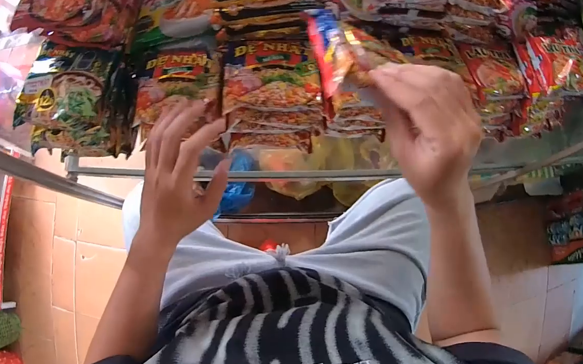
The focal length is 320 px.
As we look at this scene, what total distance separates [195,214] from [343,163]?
70.6 centimetres

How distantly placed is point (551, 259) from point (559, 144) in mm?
793

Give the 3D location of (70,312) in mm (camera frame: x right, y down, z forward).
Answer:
(-889, 589, 1005)

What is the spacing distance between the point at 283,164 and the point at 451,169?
0.72 meters

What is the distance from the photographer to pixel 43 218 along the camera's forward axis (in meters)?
1.03

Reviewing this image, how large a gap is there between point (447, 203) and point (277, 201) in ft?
3.64

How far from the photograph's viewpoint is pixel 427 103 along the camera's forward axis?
22.9 cm

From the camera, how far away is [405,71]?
0.818ft

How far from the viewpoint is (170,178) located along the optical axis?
31.9cm

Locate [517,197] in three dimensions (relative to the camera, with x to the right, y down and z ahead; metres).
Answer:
(1.097, 0.120, 1.254)

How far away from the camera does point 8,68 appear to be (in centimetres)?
96.5

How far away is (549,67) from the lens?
13.91 inches

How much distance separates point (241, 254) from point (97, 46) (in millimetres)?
410

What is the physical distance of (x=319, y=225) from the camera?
1.14 metres

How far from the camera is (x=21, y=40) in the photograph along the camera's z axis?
1314 millimetres

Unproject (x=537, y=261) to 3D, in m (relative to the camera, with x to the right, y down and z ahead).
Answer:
(1.234, 0.451, 1.205)

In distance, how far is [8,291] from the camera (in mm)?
950

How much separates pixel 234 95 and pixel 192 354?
0.31 m
